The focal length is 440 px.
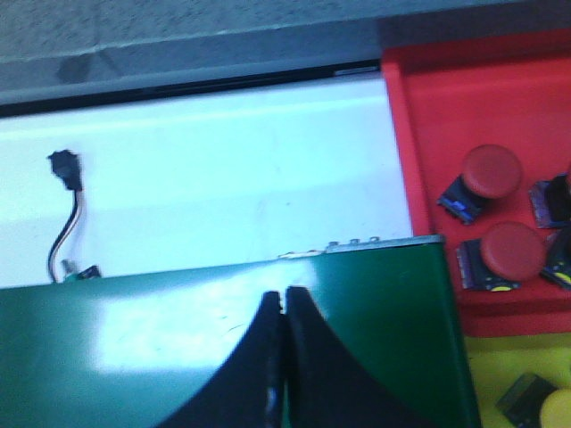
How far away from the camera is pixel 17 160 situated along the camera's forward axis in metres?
0.422

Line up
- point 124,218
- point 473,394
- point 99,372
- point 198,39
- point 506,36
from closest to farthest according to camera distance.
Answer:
point 473,394, point 99,372, point 198,39, point 506,36, point 124,218

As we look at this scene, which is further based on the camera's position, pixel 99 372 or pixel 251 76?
pixel 251 76

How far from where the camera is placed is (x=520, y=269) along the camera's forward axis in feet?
0.894

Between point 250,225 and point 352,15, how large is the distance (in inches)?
7.21

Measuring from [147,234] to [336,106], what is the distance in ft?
0.672

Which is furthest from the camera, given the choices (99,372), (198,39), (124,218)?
(124,218)

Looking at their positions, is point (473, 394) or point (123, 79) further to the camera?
point (123, 79)

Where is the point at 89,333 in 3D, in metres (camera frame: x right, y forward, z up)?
(-0.129, 0.297, -0.087)

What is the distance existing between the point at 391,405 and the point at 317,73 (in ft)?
1.232

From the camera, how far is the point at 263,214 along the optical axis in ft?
1.249

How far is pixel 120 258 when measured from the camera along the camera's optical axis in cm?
38.3

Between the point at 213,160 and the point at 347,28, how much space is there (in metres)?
0.161

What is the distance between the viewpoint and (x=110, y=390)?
0.938 ft

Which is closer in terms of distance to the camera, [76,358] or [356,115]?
[76,358]

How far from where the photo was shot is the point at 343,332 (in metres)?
0.280

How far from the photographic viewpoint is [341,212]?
374 millimetres

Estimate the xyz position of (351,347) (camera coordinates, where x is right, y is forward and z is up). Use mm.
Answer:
(44, 277, -90)

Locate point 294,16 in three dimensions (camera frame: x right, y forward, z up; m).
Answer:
(0.009, 0.321, 0.136)

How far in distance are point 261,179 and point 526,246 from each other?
211 millimetres

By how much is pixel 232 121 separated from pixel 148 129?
0.080 m

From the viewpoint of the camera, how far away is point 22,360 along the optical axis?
29.7 centimetres

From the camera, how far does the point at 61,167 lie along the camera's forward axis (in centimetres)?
39.9
